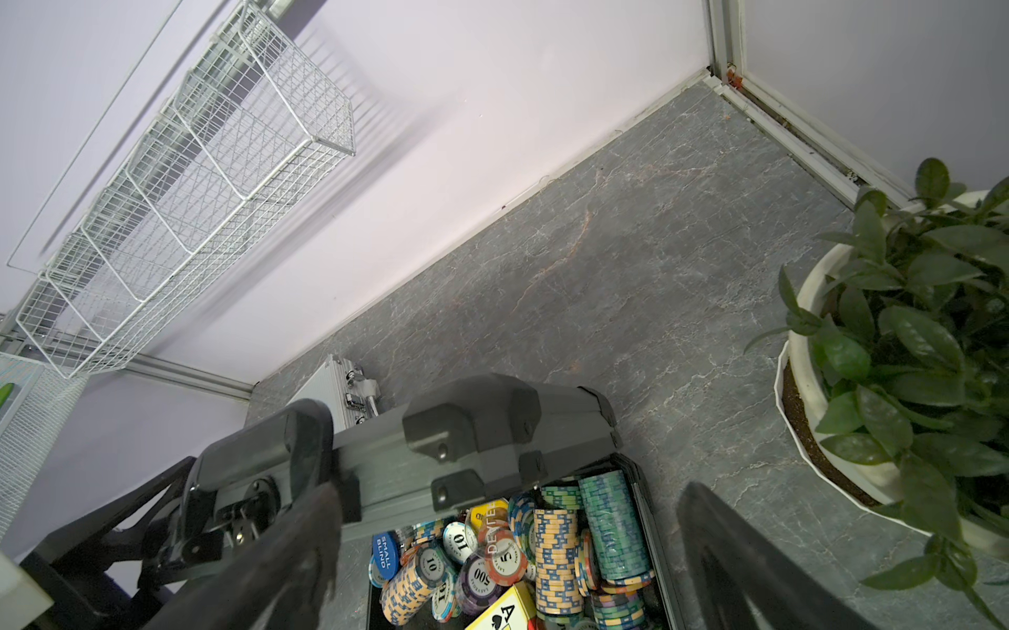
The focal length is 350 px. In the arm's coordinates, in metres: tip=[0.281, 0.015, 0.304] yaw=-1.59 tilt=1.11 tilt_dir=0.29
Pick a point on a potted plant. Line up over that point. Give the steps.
Potted plant: pixel (901, 354)
Spot straight below the gripper: (688, 535)
Offset right in the image ≈ 0.131 m
Offset up in the image ≈ 0.062 m
Image right, in the arm's axes = (cos(yaw), sin(yaw)) = (cos(-1.59), sin(-1.59)) = (-0.019, -1.000)
Image up, in the arm's axes = (-sin(yaw), cos(yaw)) = (1.000, -0.019)
Move = offset right × image right + offset up × image up = 0.131 × (-0.019, -1.000) + 0.062 × (1.000, -0.019) = (0.060, -0.132) m
New position = tip + move = (0.281, 0.015) + (0.060, -0.132) = (0.341, -0.117) m
Length of the move = √(0.060² + (-0.132)²) = 0.145 m
Lined up already (within 0.02 m)? 0.145 ≥ 0.02, so no
